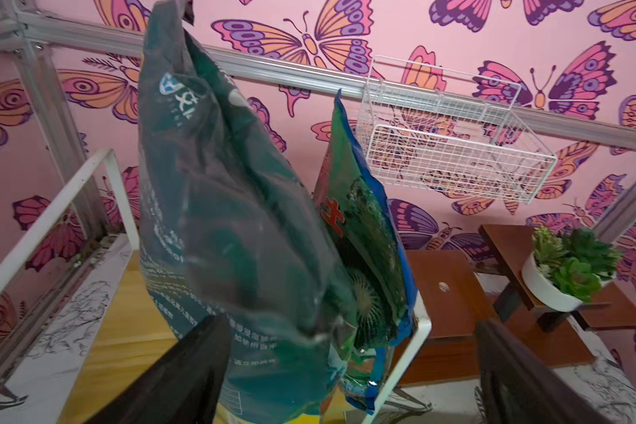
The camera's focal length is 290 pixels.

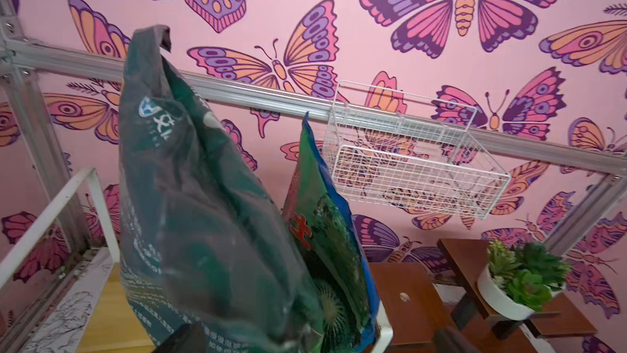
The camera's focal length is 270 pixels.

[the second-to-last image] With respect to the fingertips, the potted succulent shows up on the right side of the frame.
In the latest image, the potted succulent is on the right.
